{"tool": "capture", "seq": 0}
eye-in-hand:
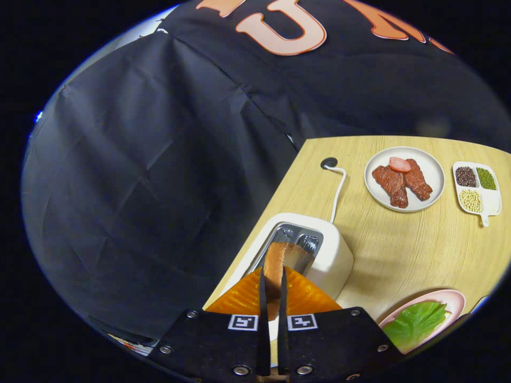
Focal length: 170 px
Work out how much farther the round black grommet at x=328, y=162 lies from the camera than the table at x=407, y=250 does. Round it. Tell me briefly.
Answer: Estimated 0.29 meters.
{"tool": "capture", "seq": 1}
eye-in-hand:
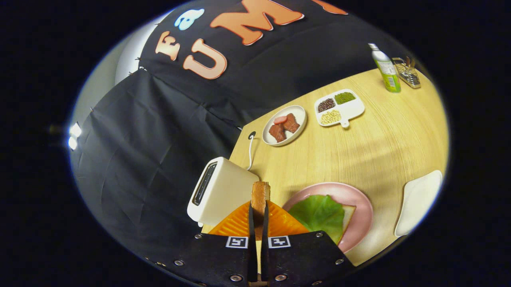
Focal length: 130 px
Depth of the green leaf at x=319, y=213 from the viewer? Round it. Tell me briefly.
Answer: Depth: 0.21 meters.
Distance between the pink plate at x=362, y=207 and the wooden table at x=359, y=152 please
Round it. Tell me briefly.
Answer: Looks like 0.15 meters.
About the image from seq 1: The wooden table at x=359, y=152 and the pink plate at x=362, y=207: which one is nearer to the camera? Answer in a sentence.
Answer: That's the pink plate.
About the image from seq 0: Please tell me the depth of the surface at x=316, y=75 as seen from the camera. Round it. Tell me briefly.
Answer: About 0.49 meters from the camera.
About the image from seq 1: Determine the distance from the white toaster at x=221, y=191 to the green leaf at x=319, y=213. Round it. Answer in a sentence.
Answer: It comes to 0.22 meters.
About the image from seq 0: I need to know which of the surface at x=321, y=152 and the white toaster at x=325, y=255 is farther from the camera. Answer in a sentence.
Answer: The surface at x=321, y=152 is the more distant one.
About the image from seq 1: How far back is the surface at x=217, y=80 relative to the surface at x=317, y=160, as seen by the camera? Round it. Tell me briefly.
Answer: 0.39 meters.
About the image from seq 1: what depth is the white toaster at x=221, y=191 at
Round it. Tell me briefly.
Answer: Estimated at 0.29 meters.
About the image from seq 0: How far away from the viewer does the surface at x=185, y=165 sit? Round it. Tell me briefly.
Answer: 0.72 meters from the camera.
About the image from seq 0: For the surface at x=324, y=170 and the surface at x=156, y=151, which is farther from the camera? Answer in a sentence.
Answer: The surface at x=156, y=151 is further away.
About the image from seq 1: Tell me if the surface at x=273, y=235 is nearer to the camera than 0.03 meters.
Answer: no
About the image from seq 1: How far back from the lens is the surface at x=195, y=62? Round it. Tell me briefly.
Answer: 0.58 meters or so.
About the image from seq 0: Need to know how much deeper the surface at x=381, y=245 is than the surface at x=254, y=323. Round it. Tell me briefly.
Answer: Just about 0.21 meters.
